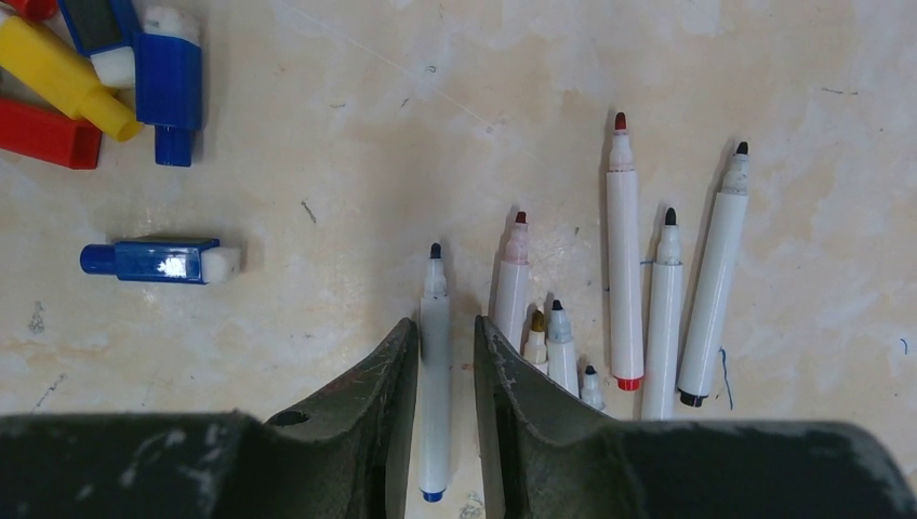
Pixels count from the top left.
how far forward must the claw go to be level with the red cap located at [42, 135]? 2.4 cm
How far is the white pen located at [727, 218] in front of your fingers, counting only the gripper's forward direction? 2.3 cm
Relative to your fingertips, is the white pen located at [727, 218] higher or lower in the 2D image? higher
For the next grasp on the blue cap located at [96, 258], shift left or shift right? left
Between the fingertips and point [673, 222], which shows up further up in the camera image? point [673, 222]
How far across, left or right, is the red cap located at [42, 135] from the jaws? 10.6 cm to the left
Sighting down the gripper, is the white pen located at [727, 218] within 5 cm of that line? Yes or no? no
